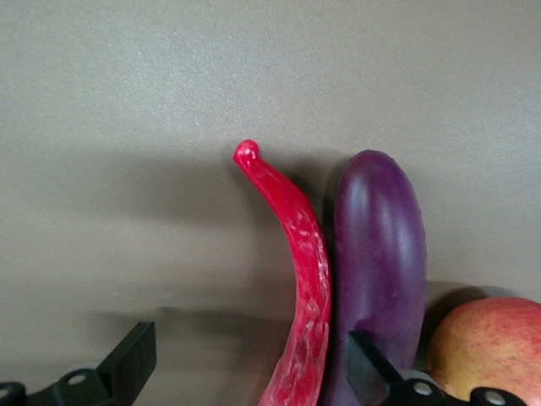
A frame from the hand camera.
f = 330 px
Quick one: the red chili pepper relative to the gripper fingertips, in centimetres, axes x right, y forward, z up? (2.1, -1.5, -1.7)
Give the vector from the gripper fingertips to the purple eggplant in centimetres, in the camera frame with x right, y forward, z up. (5.4, -3.0, 4.6)
